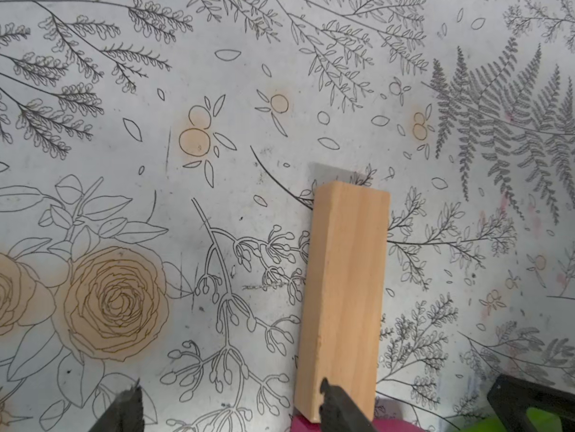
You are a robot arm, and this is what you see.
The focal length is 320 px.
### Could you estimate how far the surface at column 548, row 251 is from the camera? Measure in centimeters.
About 21.9cm.

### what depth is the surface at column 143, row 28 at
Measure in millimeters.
About 116mm.

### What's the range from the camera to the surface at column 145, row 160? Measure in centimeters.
About 11.4cm.

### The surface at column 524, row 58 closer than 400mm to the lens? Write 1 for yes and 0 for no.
1

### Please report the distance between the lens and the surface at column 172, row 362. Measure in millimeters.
About 114mm.

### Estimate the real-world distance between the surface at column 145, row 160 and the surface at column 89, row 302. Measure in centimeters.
About 5.3cm.

